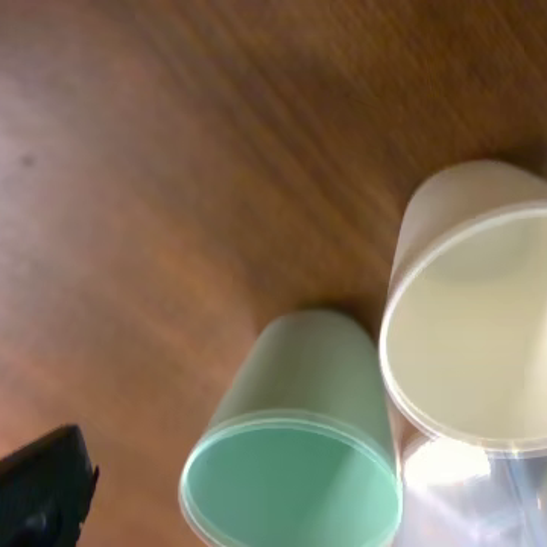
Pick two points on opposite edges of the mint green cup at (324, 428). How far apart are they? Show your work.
Real span ≈ 6.2 cm
Endpoints: (205, 428), (391, 428)
Apparent span = 391 - 205 = 186 px
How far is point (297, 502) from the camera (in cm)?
20.1
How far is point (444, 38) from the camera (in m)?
0.171
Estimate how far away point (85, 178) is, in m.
0.209
